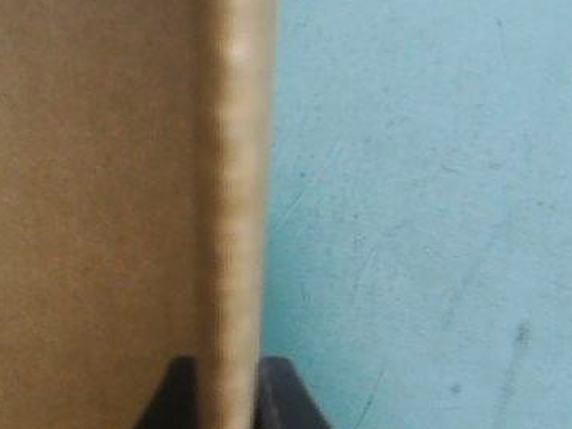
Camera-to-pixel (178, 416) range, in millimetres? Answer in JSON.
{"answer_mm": 98}
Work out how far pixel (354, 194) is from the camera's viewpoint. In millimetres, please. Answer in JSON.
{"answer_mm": 368}
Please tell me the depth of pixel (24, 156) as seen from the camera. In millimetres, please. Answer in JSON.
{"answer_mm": 173}
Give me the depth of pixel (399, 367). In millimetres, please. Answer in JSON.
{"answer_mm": 353}
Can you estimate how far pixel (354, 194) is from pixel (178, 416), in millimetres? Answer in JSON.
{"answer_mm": 276}
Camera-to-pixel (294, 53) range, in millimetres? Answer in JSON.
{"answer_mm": 382}
